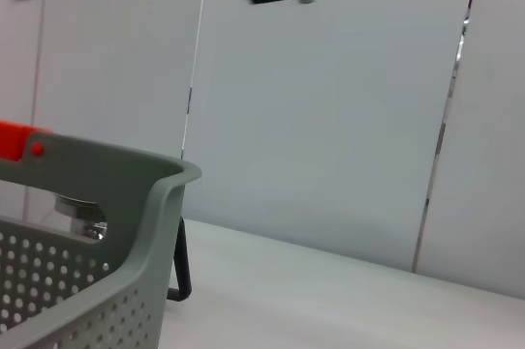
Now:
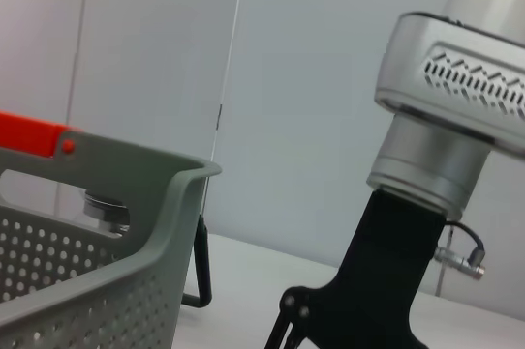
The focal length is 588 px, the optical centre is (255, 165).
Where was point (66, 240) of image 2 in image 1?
[39, 246]
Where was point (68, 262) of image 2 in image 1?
[42, 269]
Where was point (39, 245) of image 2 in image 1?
[10, 252]
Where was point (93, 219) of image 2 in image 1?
[65, 217]
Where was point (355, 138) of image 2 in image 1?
[329, 118]
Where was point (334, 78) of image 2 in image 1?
[306, 58]
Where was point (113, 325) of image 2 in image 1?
[97, 347]
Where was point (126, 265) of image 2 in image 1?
[108, 285]
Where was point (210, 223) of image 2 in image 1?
[185, 208]
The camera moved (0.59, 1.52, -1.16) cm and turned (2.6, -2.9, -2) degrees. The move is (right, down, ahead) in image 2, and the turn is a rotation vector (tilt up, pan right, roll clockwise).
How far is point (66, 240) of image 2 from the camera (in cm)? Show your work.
In image 1: (39, 246)
Lens distortion: small
Without the rotation = (39, 246) rotated by (-2.6, 2.9, 2) degrees = (68, 265)
Shift in y = 265 − 240 = 25 px
Pixels from centre = 265 − 165 = 100 px
Depth = (focal length × move down − pixels from centre × move ahead) ÷ shift = (588 × 1.52 − 100 × (-1.16)) ÷ 25 = (893.76 − (-116)) ÷ 25 = 1009.76 ÷ 25 = 40.4 cm
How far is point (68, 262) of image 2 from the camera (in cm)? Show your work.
In image 1: (42, 269)
Lens distortion: small
Without the rotation = (42, 269) rotated by (-2.6, 2.9, 2) degrees = (69, 288)
Shift in y = 288 − 262 = 26 px
Pixels from centre = 288 − 165 = 123 px
Depth = (focal length × move down − pixels from centre × move ahead) ÷ shift = (588 × 1.52 − 123 × (-1.16)) ÷ 26 = (893.76 − (-142.68)) ÷ 26 = 1036.44 ÷ 26 = 39.9 cm
